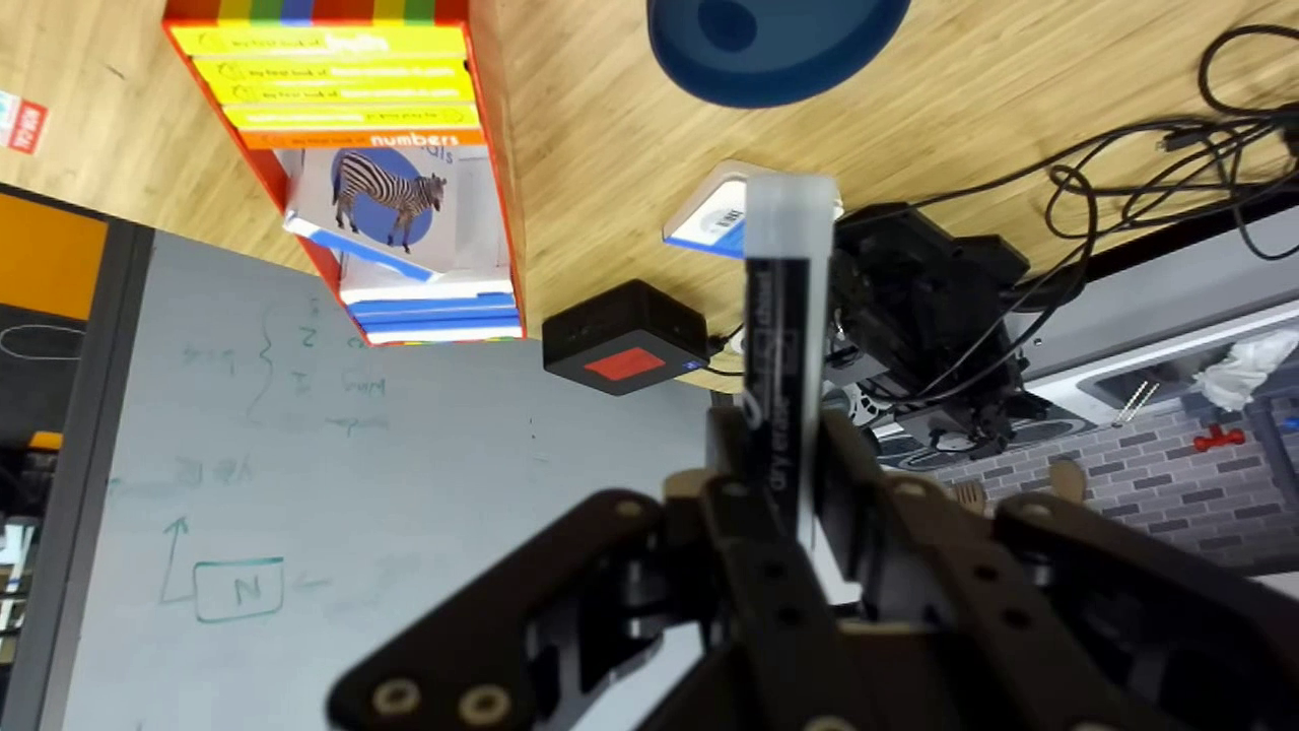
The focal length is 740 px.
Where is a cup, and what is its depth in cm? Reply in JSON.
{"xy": [780, 76], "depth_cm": 28.5}
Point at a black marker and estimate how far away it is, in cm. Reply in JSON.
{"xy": [780, 315], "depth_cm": 15.0}
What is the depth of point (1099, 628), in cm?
11.1
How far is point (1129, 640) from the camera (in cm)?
10.7
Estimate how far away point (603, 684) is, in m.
0.115
